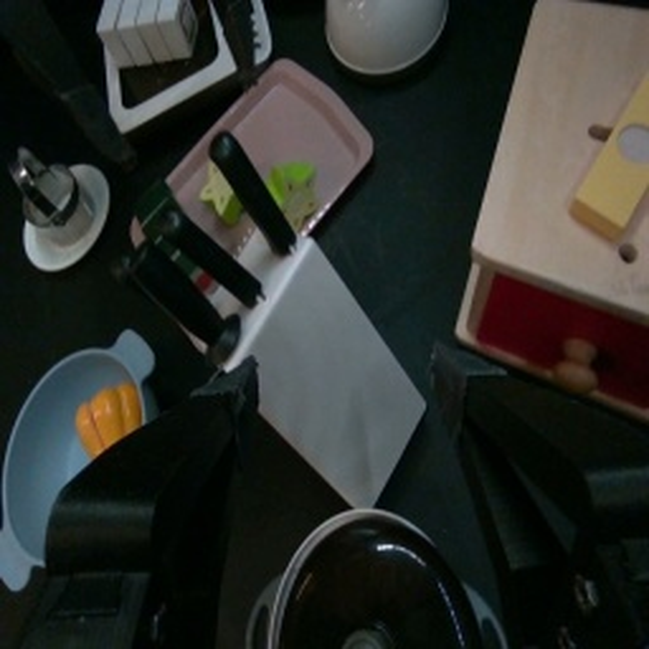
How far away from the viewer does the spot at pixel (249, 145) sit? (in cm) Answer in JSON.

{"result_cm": 41.3}

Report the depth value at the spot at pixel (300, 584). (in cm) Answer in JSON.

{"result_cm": 23.3}

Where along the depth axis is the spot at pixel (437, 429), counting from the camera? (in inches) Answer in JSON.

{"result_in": 11.5}

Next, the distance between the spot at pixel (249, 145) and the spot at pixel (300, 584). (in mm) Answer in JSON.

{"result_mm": 317}

